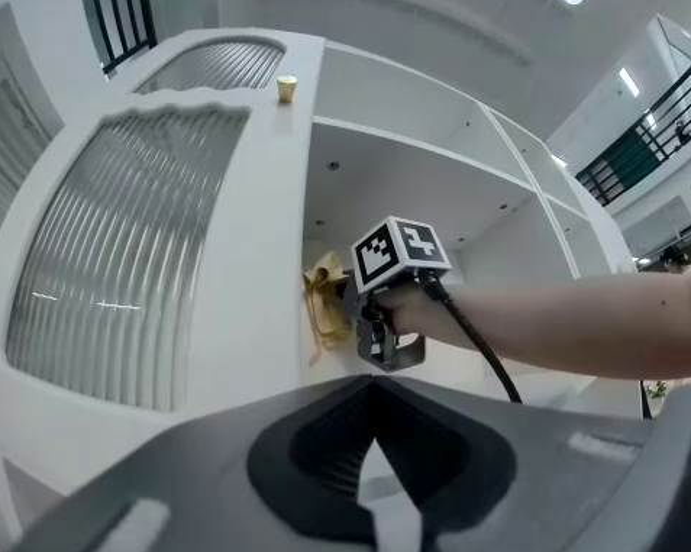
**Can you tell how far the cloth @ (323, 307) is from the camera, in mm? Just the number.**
354

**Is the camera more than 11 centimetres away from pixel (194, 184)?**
Yes.

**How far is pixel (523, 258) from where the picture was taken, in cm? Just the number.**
31.9

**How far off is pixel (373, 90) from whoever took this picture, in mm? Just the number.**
392

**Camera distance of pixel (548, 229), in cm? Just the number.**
27.0

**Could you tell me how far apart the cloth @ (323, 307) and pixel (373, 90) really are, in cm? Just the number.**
47.6

